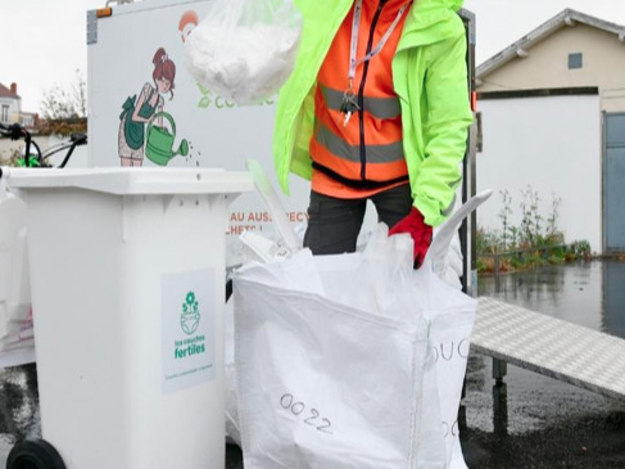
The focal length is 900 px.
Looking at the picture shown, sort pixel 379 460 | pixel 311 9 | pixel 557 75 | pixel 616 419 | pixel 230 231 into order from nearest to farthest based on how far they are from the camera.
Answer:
pixel 379 460 < pixel 311 9 < pixel 616 419 < pixel 230 231 < pixel 557 75

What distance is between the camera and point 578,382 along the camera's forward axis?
12.8 ft

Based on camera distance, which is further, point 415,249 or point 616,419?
point 616,419

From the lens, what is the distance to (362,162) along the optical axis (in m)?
3.44

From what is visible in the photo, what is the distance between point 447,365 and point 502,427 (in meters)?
1.53

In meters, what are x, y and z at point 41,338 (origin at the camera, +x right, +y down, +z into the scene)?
(-0.94, 0.36, 3.18)

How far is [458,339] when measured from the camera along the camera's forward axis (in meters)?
3.04

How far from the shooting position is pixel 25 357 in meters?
4.60

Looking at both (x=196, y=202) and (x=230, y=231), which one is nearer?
(x=196, y=202)

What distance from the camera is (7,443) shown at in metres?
4.23

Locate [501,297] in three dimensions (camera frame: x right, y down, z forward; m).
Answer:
(2.06, 0.69, 9.72)

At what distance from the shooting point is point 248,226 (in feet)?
20.7

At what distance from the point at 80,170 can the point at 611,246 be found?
1525 cm

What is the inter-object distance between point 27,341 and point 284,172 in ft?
6.33

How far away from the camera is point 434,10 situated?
3284 mm

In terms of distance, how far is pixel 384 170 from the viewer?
3.45 meters

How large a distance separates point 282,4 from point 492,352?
1.86 meters

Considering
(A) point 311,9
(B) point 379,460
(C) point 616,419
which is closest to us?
(B) point 379,460

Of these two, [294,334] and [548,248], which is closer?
[294,334]

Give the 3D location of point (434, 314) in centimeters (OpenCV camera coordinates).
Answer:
(40, 26, 293)

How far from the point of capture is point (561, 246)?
1595 centimetres

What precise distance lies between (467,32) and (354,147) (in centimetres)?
146

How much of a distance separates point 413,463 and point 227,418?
4.16 ft
